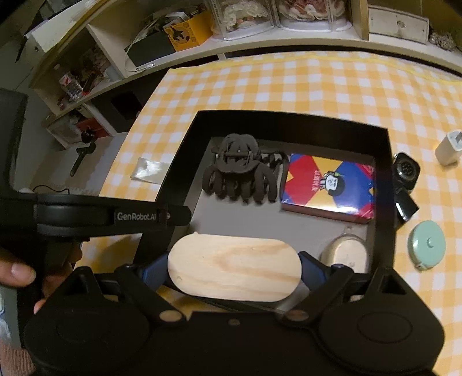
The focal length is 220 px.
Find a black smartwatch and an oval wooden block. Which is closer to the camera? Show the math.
Black smartwatch: pixel (405, 185), depth ≈ 18.2 cm
Oval wooden block: pixel (234, 265), depth ≈ 11.5 cm
Comparison: 11.5 < 18.2
Closer to the camera: oval wooden block
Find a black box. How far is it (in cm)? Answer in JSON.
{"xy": [289, 120], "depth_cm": 19.2}
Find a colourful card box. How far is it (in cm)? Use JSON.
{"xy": [329, 186], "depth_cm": 19.5}
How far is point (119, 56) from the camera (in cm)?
49.8
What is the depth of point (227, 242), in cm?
12.3
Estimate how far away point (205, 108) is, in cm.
31.2
